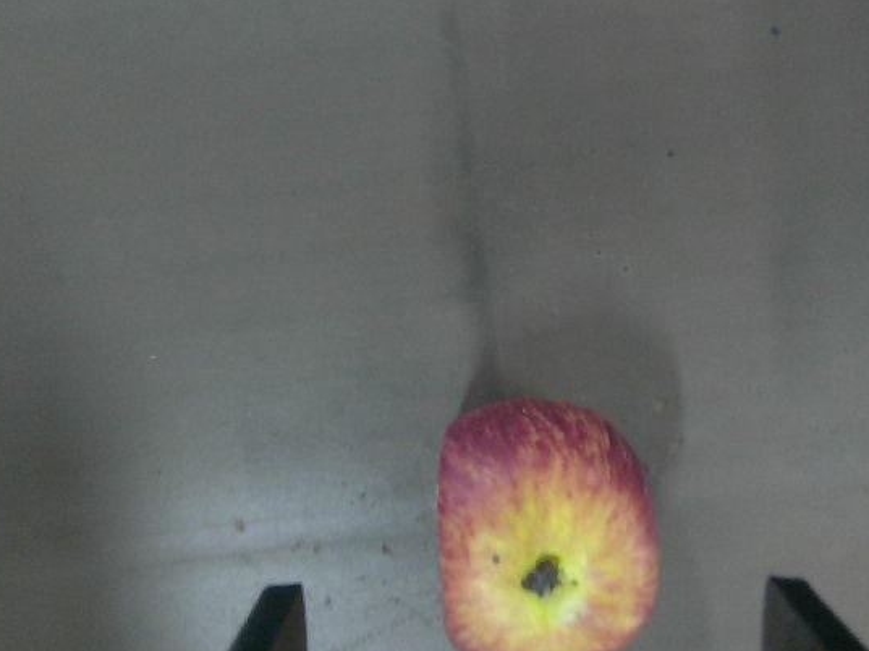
If the hand keeps moving straight where it points, how far until the fingertips are level with the apple at 547,535? 2.1 cm
State the lateral offset of the apple at 547,535 with respect to the gripper tips. Right: 0.6 cm
What's the tool-frame vertical offset between the gripper's line and the apple at 547,535? Up: 0.6 cm
